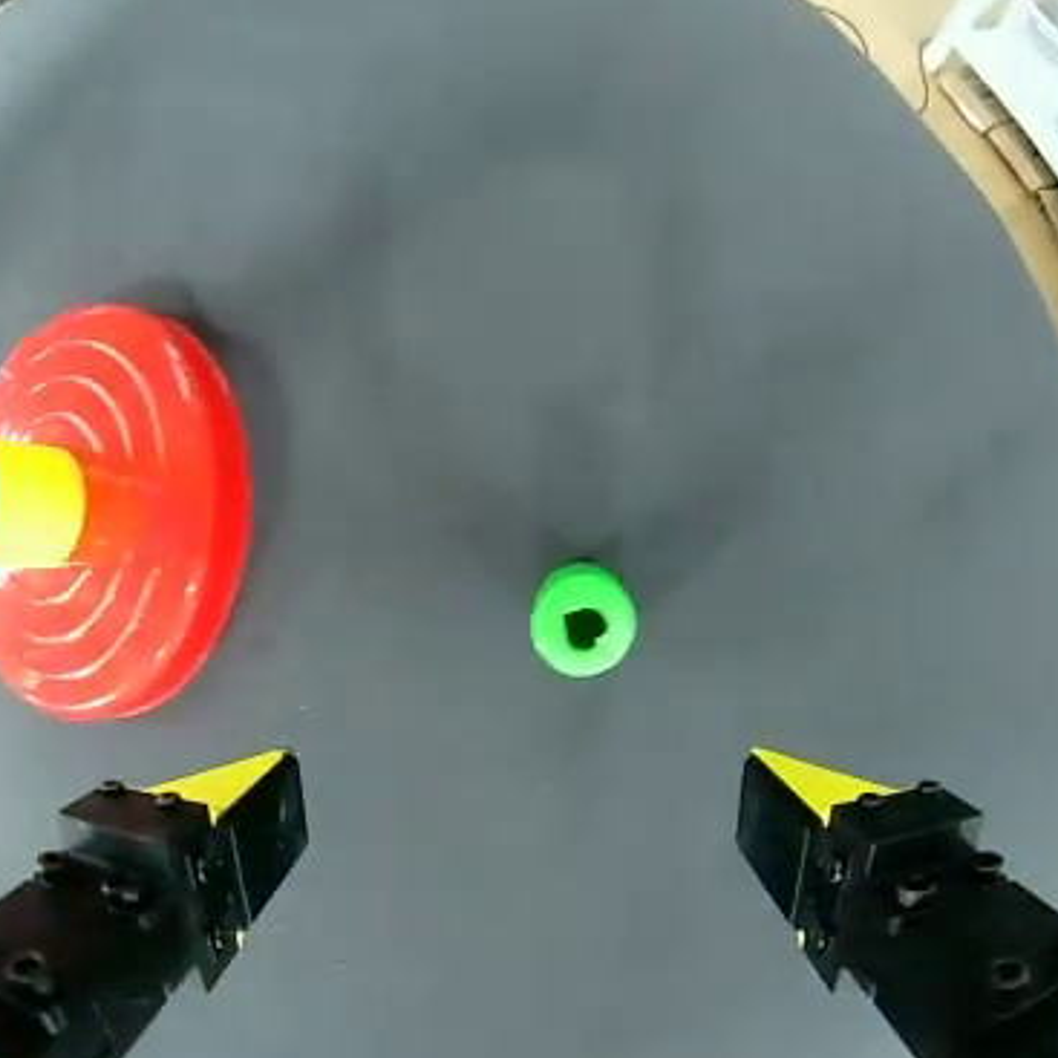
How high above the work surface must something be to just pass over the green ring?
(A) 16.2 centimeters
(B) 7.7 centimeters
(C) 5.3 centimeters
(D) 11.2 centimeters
(C) 5.3 centimeters
